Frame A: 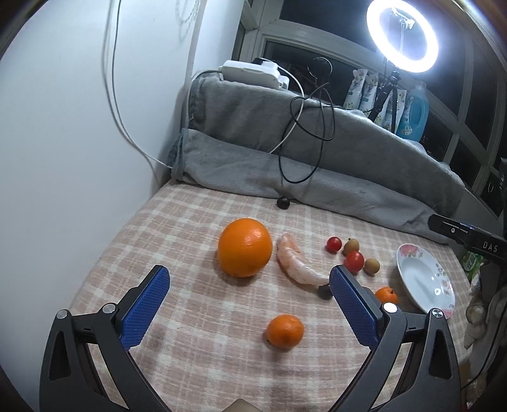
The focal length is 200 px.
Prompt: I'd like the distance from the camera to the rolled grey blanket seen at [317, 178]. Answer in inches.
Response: 14.2 inches

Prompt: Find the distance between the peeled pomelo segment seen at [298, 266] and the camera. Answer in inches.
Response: 9.0 inches

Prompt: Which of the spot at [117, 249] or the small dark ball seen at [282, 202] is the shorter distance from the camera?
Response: the spot at [117, 249]

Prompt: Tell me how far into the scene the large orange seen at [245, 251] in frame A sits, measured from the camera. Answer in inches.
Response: 7.9 inches

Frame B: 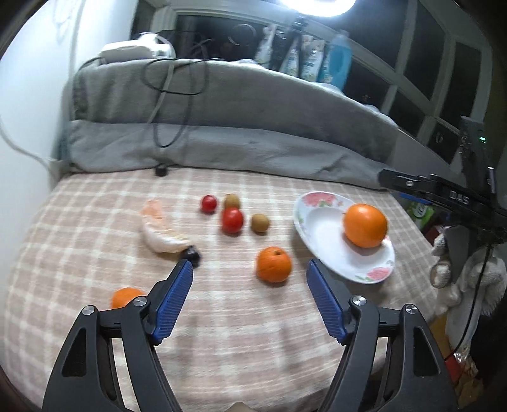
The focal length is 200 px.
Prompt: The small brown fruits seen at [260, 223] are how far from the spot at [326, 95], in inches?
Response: 12.2 inches

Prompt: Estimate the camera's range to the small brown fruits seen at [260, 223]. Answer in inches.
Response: 9.9 inches

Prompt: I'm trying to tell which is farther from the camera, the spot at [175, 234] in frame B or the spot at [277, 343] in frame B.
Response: the spot at [175, 234] in frame B

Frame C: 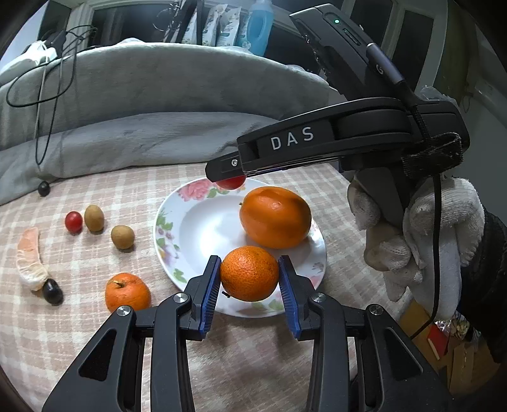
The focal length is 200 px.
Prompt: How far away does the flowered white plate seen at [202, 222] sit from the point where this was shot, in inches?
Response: 8.5 inches

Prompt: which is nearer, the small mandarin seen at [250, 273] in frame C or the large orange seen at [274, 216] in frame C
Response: the small mandarin

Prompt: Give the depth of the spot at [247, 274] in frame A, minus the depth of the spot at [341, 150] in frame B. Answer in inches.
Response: -7.8 inches

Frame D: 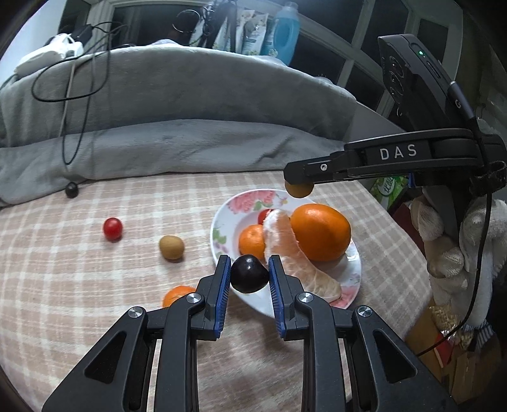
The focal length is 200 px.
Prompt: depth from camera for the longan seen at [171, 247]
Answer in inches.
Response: 7.0 inches

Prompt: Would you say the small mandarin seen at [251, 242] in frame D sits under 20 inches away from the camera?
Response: yep

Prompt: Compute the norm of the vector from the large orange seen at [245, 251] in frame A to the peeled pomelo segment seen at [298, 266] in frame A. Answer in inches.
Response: 2.9 inches

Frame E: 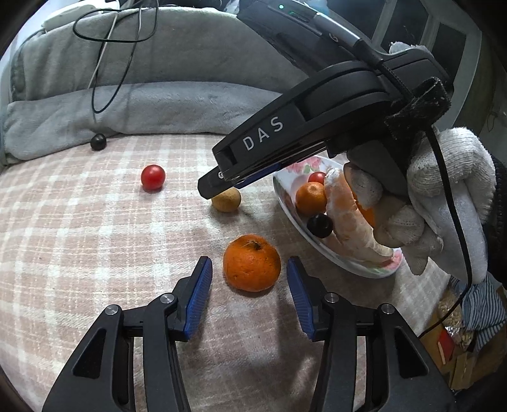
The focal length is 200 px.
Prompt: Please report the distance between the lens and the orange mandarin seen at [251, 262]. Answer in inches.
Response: 4.6 inches

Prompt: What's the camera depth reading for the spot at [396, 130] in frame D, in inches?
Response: 20.5 inches

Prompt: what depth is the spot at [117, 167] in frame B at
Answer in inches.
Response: 11.5 inches

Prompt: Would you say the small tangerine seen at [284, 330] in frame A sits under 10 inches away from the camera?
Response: yep

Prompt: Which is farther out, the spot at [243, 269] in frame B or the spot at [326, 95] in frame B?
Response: the spot at [326, 95] in frame B

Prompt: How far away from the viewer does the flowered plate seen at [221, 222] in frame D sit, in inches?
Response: 8.0 inches

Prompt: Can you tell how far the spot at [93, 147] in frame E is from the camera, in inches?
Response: 7.3 inches

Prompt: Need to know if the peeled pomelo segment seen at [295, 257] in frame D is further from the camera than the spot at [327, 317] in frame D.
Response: yep

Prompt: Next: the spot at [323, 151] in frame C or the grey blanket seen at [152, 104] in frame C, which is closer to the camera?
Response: the spot at [323, 151] in frame C

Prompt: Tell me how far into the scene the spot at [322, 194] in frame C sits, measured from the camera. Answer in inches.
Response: 13.5 inches

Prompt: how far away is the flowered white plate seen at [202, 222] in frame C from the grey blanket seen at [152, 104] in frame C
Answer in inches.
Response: 8.7 inches

